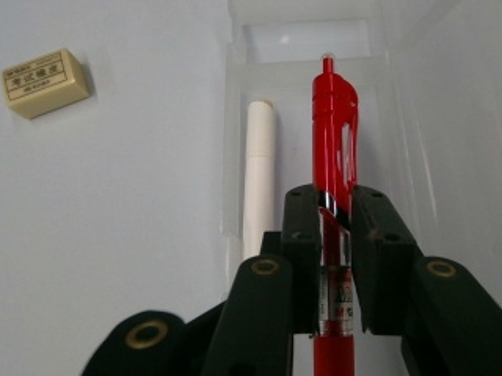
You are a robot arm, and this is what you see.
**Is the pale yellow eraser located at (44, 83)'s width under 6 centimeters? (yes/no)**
yes

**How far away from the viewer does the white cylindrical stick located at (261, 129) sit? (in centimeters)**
~14.5 centimeters

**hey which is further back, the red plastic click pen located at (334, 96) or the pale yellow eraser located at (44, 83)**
the pale yellow eraser

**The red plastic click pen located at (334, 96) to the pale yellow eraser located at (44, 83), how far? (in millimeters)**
~145 millimeters

